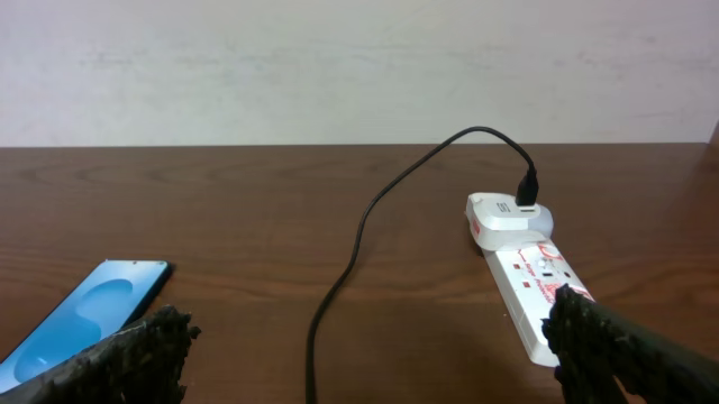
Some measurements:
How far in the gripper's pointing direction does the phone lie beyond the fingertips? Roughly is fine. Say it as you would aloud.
Seven inches.
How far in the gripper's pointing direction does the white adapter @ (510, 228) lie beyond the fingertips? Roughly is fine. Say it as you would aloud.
Eight inches.
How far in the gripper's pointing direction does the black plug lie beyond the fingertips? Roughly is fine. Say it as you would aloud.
Nine inches.
